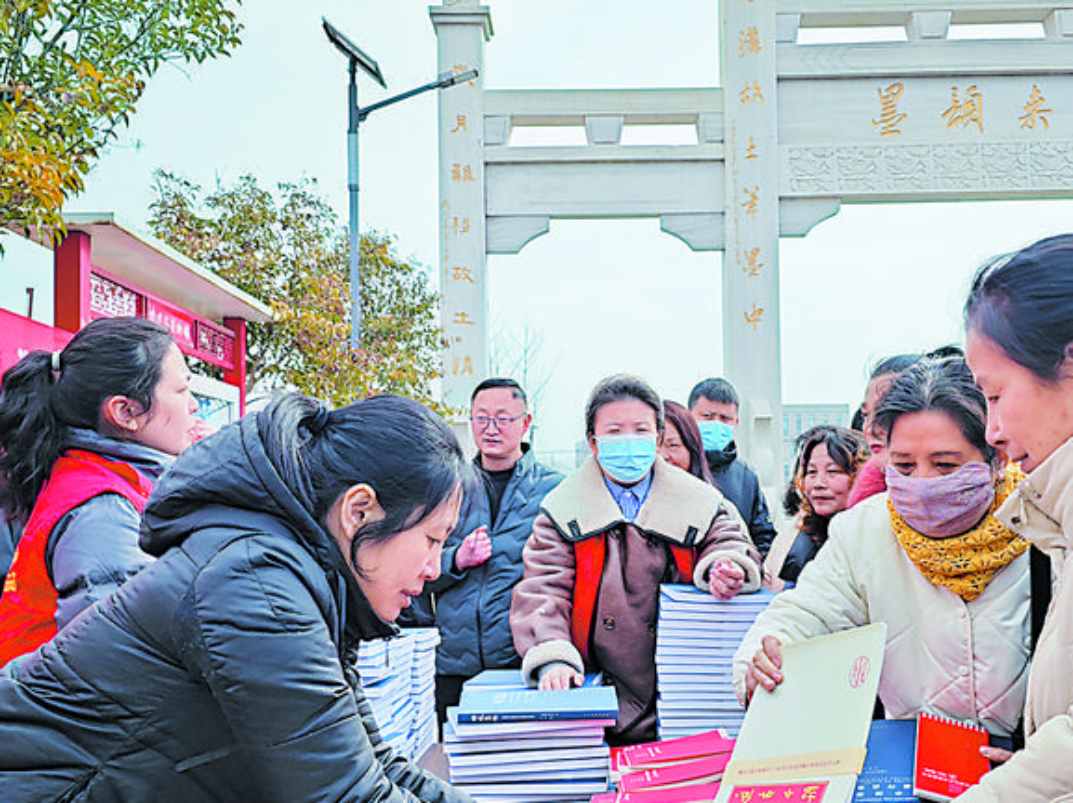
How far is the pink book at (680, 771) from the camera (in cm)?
171.6
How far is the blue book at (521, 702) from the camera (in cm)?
178.4
